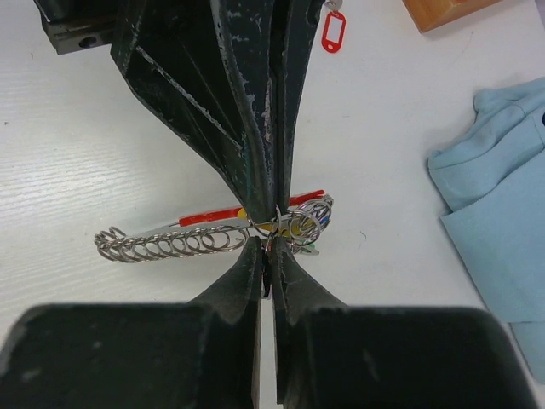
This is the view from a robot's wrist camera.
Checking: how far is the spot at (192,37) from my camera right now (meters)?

about 0.11 meters

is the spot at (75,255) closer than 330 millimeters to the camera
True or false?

true

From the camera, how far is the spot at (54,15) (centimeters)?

about 10 centimeters

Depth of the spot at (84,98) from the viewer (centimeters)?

about 26 centimeters

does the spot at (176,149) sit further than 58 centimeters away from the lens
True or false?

false

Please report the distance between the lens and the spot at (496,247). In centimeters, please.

about 33 centimeters

